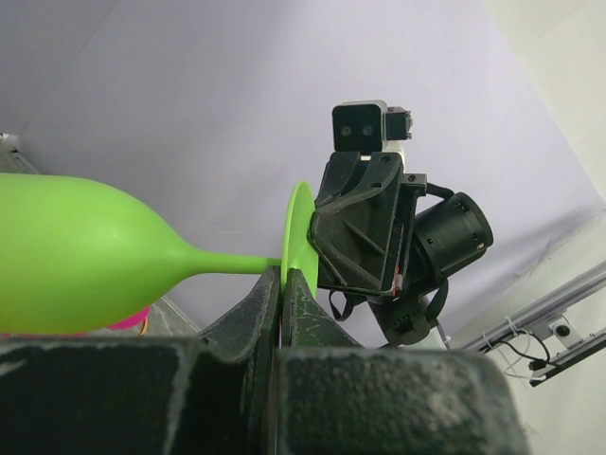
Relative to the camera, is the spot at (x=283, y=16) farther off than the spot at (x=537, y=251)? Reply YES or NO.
NO.

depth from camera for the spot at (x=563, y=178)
It's about 76.5 centimetres away.

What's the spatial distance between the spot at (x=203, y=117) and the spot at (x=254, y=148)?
roughly 12.1 centimetres

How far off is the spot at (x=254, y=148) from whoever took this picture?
The spot at (x=254, y=148) sits about 76.7 centimetres away.

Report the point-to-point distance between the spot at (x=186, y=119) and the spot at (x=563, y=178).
Approximately 79.4 centimetres.

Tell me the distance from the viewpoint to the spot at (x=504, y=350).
Looks like 76.1 centimetres.

